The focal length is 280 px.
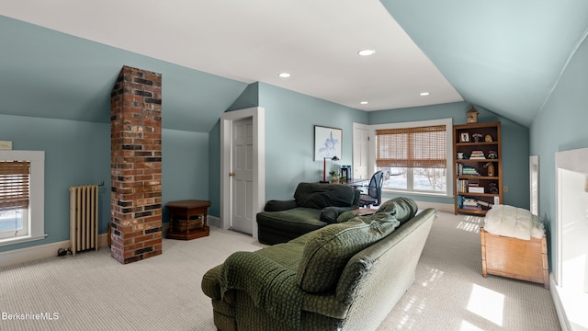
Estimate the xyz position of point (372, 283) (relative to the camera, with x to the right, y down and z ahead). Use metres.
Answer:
(0.42, 0.63, 1.51)

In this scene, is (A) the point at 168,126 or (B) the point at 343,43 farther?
(A) the point at 168,126

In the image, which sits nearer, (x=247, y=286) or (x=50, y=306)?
(x=247, y=286)

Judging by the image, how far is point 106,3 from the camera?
6.79 ft

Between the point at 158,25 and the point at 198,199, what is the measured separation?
306 centimetres

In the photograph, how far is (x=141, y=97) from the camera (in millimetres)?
3281

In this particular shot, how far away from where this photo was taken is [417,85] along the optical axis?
4398 millimetres

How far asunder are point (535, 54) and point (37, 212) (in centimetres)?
492

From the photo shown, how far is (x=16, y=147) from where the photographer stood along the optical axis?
3.21 m

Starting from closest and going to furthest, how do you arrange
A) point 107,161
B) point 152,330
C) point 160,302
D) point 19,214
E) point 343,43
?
point 152,330 → point 160,302 → point 343,43 → point 19,214 → point 107,161

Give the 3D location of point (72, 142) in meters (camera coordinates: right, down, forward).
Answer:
(-2.84, -0.30, 3.61)

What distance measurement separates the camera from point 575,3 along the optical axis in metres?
1.01

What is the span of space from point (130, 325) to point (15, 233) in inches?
95.5

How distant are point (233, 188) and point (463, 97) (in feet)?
14.6

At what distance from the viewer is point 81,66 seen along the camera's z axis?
2938 mm

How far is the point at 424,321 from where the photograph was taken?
80.3 inches

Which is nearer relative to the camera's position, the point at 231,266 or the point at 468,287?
the point at 231,266

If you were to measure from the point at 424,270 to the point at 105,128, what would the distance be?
14.3 ft

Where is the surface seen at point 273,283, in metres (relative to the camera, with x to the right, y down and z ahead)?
(-0.11, 0.63, 1.50)

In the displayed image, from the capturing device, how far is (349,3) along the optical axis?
2.05 metres

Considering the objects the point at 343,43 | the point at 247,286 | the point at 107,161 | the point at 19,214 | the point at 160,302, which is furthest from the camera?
the point at 107,161

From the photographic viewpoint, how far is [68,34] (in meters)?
2.63

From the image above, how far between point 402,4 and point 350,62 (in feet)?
5.09
